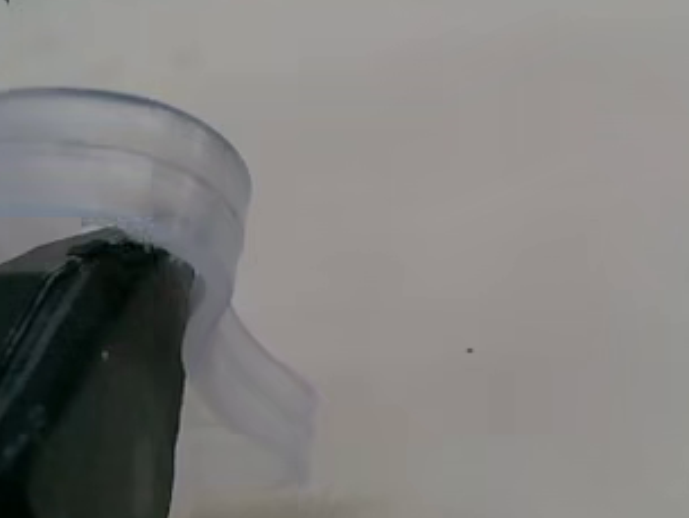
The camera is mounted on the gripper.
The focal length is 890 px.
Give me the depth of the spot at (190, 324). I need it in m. 0.093
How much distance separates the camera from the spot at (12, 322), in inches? 2.8
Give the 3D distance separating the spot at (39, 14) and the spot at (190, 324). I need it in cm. 15.1
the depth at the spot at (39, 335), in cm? 6.9
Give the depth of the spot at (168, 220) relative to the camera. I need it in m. 0.093
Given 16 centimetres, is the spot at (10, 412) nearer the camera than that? yes
